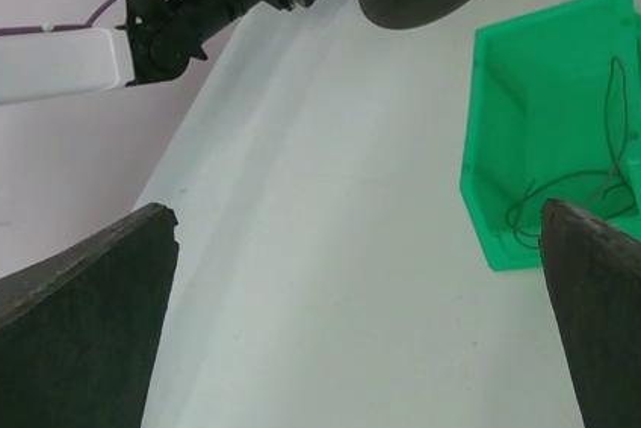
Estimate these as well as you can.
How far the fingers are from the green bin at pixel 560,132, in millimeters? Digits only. 391
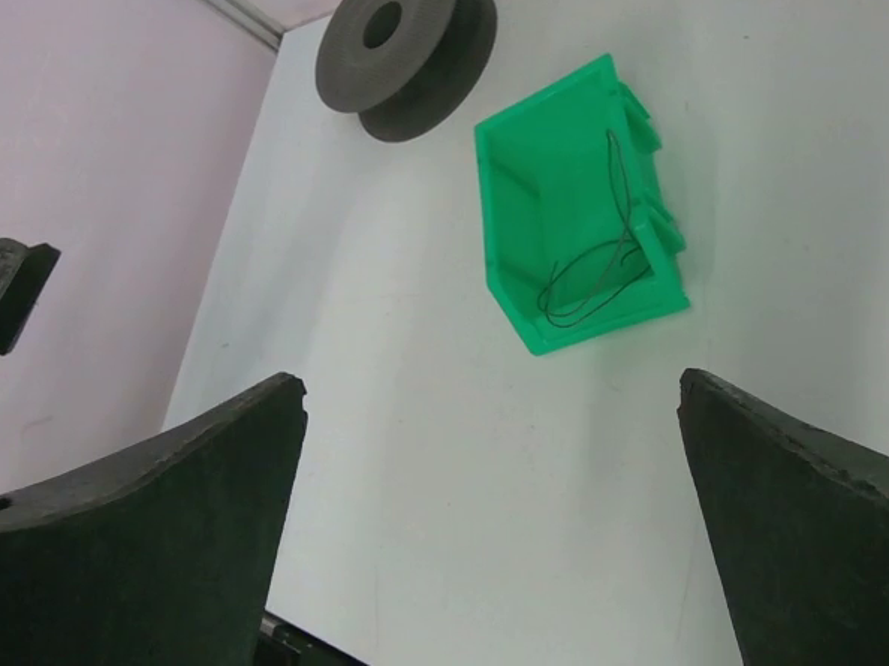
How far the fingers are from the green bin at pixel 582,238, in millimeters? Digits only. 370
